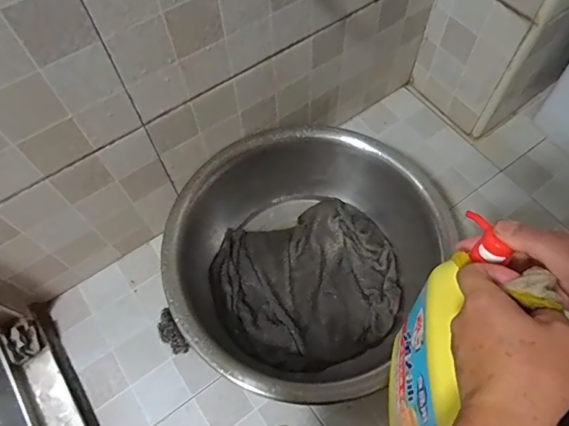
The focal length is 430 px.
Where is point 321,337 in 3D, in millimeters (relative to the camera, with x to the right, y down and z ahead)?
(62, 210, 735)

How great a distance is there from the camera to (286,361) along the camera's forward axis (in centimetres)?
69.9

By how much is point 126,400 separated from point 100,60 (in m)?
0.53

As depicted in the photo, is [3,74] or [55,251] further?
[55,251]

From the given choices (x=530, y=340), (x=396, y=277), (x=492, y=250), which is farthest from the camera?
(x=396, y=277)

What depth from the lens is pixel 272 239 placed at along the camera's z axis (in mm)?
843

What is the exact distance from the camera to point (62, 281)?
2.534ft

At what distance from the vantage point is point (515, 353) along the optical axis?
11.08 inches

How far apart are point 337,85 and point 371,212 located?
25.9cm

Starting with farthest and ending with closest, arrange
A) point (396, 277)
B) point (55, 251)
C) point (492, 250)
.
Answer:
point (396, 277)
point (55, 251)
point (492, 250)

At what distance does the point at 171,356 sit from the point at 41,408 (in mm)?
205

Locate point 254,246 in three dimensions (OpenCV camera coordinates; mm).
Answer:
(-58, 65, 833)

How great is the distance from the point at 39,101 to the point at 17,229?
0.22m

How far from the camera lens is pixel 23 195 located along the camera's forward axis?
1.908ft

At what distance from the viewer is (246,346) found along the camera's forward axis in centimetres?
70.4

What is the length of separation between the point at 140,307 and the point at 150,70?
43.7 cm

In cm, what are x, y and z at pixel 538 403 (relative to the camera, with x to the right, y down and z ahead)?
(15.4, 11.6, 26.3)

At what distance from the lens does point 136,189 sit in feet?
2.44

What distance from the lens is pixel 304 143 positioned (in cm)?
78.9

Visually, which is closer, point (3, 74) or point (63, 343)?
point (3, 74)

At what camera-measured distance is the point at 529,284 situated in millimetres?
342

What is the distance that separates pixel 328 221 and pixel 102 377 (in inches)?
19.13

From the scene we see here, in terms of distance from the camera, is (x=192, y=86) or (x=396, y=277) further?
(x=396, y=277)
